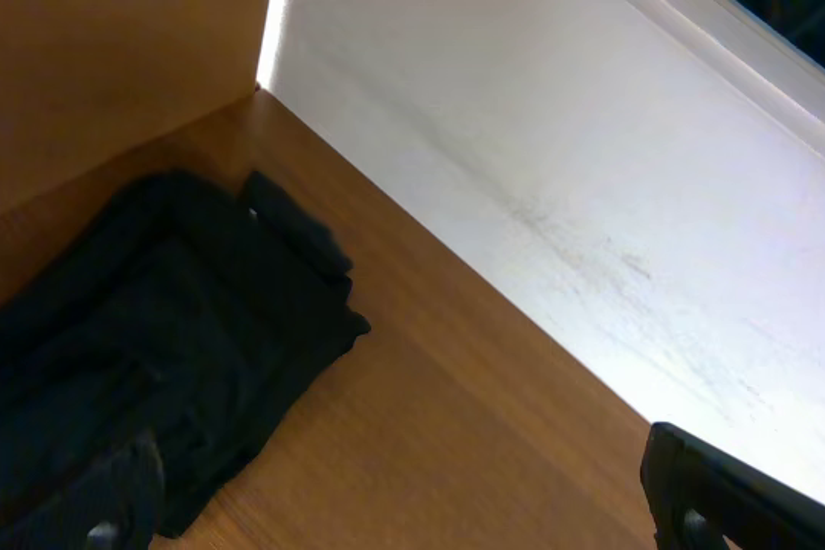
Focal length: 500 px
- Still short of the black garment located at column 171, row 333 after the jaws advance 20 centimetres straight ahead? Return a boolean.
- true
- What's the horizontal offset of the black garment located at column 171, row 333 from the tool tip in this view (cm)? Answer in a sentence.
- The lateral shift required before the jaws line up with the black garment located at column 171, row 333 is 19.9 centimetres left.
